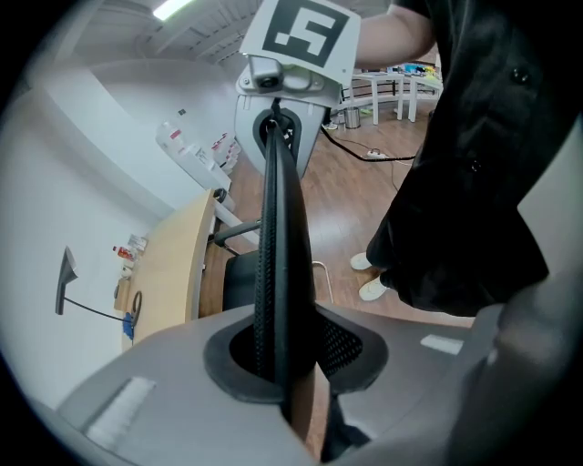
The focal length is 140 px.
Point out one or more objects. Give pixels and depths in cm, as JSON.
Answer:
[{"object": "backrest", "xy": [278, 238], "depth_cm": 7.4}]

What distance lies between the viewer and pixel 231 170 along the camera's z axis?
2.394 m

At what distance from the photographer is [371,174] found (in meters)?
1.233

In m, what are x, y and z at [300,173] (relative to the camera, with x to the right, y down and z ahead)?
(0.012, -0.071, 0.156)

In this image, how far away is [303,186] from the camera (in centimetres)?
147.7

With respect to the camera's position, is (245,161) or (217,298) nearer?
(217,298)

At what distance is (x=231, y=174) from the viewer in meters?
2.328

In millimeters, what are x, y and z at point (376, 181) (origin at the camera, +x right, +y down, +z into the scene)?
(851, -501, 1173)

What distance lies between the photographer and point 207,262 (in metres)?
1.510

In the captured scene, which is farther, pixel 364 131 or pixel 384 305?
pixel 364 131

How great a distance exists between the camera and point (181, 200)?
1210mm

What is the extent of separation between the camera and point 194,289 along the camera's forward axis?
399 millimetres

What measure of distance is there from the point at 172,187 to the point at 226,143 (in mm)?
1884

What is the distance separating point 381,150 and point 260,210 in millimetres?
1653

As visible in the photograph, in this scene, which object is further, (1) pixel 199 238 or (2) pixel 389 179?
(2) pixel 389 179

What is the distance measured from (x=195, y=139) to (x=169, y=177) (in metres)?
1.373

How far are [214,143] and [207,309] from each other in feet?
10.176

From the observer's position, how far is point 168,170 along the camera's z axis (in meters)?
1.100
